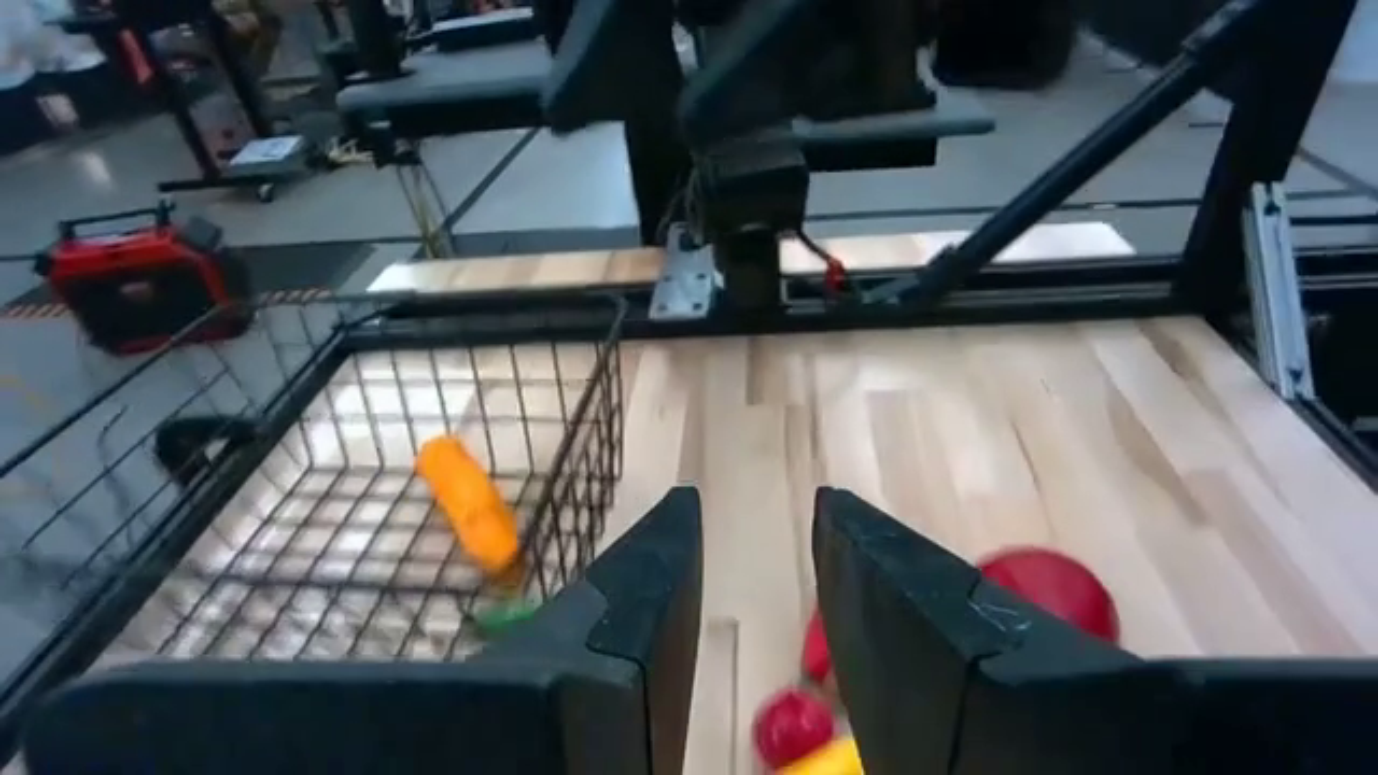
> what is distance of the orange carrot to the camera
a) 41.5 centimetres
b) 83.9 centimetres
a
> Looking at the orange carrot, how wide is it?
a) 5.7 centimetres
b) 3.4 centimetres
b
